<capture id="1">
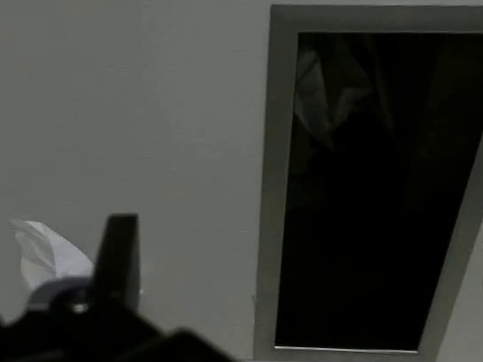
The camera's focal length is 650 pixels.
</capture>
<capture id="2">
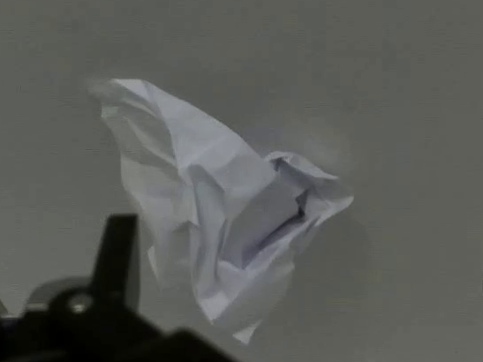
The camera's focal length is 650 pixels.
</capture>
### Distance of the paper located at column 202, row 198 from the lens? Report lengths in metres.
0.25 metres

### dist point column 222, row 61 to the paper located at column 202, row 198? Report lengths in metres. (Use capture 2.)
0.05 metres

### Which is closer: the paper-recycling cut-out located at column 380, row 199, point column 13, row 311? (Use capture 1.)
The paper-recycling cut-out located at column 380, row 199

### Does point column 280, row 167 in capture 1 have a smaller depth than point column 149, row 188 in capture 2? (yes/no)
No

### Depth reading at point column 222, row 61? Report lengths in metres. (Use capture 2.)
0.25 metres

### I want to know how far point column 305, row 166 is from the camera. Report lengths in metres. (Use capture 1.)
0.46 metres

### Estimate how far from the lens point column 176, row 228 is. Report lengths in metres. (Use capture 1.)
0.50 metres

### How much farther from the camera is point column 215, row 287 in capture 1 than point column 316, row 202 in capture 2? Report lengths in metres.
0.26 metres

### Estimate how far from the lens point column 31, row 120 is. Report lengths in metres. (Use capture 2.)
0.28 metres

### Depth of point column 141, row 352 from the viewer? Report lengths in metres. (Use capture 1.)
0.09 metres

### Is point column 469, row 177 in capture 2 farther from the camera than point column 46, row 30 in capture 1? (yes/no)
No

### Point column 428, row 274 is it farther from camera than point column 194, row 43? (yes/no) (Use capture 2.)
Yes

